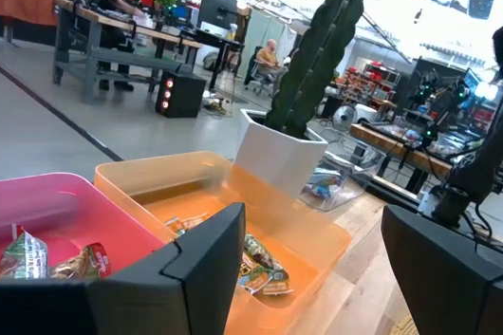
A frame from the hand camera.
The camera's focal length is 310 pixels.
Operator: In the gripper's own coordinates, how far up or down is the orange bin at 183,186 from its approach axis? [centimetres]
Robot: Down by 12.8 cm
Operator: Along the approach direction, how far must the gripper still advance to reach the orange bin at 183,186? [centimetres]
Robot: 32.3 cm
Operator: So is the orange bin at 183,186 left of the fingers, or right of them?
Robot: Left
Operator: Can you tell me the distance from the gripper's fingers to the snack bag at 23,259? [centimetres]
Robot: 25.1 cm
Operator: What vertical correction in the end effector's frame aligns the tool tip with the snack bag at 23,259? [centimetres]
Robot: Down by 8.9 cm
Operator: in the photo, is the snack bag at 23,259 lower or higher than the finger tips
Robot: Lower
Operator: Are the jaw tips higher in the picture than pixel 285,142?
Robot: No
